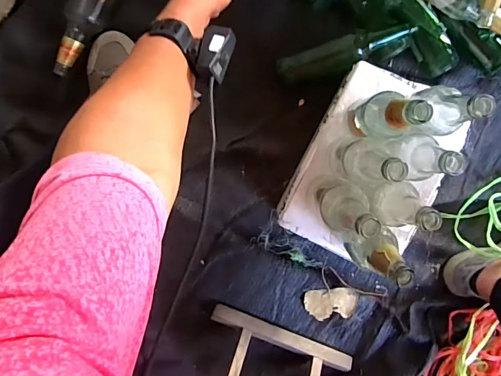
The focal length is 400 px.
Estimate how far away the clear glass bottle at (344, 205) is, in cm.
55.4
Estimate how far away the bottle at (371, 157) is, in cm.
55.1
